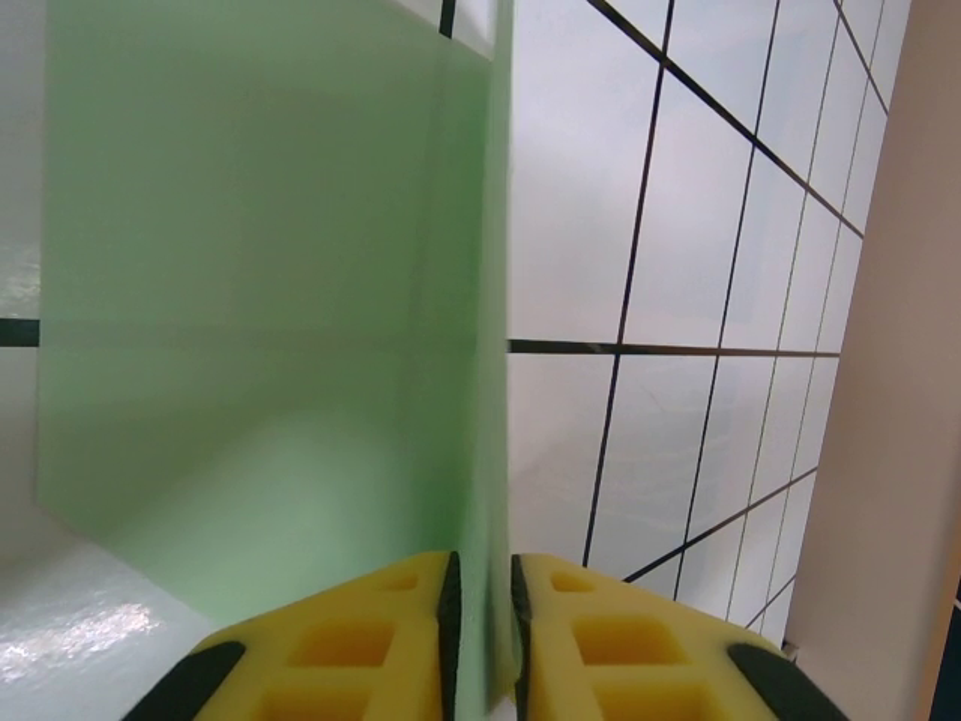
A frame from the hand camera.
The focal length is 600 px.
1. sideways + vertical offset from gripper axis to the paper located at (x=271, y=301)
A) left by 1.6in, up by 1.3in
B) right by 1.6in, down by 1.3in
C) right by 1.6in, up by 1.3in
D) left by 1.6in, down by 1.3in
A
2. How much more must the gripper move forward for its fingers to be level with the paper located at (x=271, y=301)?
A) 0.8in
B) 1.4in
B
